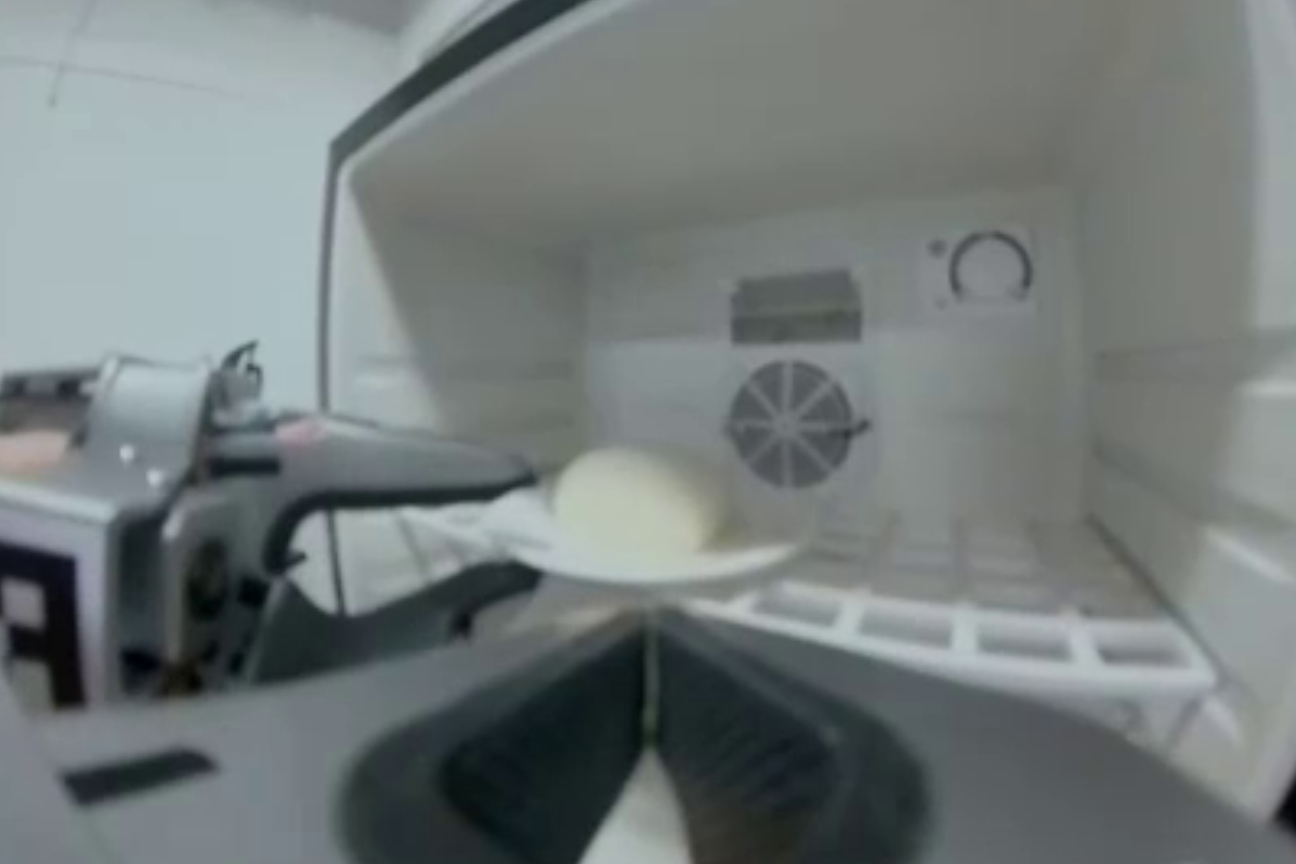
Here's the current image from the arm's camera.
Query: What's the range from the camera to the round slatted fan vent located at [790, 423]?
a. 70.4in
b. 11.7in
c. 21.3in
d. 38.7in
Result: b
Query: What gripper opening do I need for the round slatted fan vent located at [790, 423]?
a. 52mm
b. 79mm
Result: b
